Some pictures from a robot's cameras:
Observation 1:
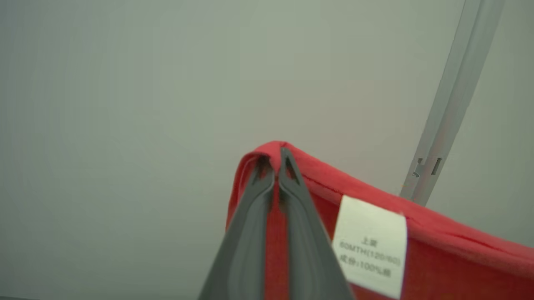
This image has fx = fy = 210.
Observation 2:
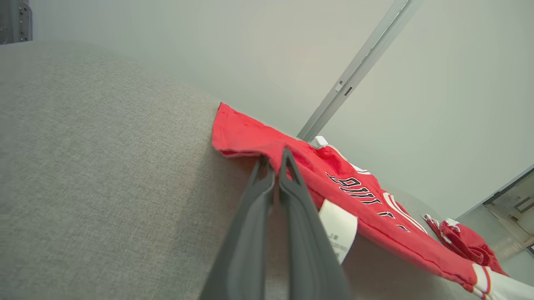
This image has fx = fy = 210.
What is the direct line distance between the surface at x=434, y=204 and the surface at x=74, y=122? around 1.390 m
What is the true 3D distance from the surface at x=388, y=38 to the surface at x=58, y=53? around 0.804 m
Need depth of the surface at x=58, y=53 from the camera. around 0.287 m
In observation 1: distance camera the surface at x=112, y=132 around 0.320 m
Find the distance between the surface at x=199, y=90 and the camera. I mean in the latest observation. around 0.426 m
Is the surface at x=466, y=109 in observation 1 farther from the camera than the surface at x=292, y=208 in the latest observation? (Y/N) Y
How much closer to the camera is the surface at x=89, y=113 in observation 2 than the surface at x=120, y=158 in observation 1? 0.110 m
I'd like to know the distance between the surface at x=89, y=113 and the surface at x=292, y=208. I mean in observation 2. around 0.266 m
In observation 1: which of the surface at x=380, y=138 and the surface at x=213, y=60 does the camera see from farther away the surface at x=380, y=138
